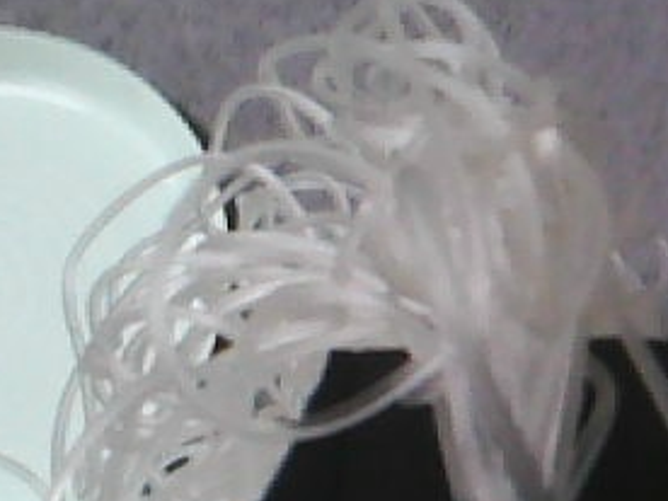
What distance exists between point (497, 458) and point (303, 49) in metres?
0.37

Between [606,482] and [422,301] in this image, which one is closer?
[606,482]

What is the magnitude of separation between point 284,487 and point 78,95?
1.195 ft

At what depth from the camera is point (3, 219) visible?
0.42m

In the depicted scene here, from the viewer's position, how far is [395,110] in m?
0.14

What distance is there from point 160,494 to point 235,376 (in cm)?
3.3

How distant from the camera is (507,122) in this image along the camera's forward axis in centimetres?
12.4

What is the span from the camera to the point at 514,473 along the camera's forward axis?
91 mm

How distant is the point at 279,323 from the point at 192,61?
0.30m

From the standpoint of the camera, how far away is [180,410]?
0.19m

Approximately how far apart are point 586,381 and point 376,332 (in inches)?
1.01

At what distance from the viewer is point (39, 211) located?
42.5cm

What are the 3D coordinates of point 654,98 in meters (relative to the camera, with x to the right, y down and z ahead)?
(0.121, -0.057, 0.439)

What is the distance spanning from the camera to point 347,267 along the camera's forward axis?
0.13m

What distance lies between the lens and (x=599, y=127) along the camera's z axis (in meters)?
0.43

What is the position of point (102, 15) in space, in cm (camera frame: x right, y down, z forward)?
(-8.7, -8.9, 45.8)

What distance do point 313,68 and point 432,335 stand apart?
1.139ft

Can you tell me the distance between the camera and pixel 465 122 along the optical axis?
0.404 ft

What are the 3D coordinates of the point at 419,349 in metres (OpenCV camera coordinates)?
(0.008, 0.009, 0.107)
